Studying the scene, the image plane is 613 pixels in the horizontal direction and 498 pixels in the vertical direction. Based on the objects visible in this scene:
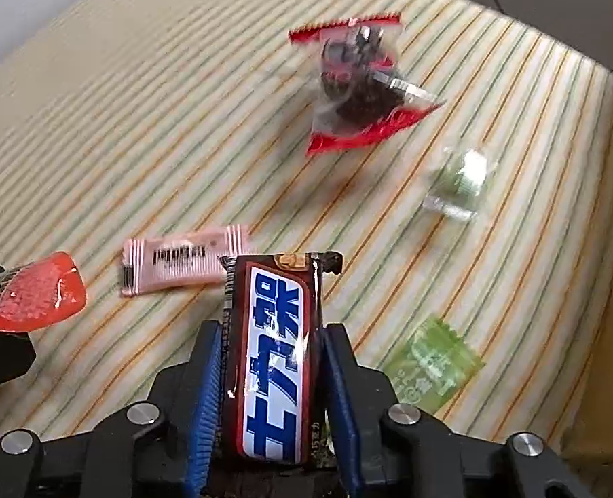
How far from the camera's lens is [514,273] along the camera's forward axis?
0.452 ft

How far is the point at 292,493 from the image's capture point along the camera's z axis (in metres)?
0.093

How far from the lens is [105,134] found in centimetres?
18.1

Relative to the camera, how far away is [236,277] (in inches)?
4.59

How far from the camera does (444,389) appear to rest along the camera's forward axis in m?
0.120

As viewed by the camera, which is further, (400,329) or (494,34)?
(494,34)

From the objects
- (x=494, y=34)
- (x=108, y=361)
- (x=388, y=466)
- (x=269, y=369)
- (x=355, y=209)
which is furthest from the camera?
(x=494, y=34)

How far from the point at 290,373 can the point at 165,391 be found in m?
0.032

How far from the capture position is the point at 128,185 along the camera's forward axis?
0.166m

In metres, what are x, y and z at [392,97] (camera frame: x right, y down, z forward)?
(0.033, -0.056, 0.147)

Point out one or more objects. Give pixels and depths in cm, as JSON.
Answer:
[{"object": "green sachet", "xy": [432, 364], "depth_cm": 12.2}, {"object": "pink wrapped snack", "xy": [184, 262], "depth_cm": 14.7}, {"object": "small green candy", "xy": [459, 184], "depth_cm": 14.6}, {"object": "striped cloth", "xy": [102, 120], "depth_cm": 18.6}]

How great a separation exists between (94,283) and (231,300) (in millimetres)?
69

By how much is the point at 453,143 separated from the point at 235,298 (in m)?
0.111

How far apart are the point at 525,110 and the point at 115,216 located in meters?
0.189

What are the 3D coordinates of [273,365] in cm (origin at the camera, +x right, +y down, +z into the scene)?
(-0.8, 3.0, 10.3)

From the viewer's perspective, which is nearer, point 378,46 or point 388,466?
point 388,466

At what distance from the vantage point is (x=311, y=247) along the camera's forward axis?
0.488 feet

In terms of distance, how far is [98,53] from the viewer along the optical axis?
0.213 meters
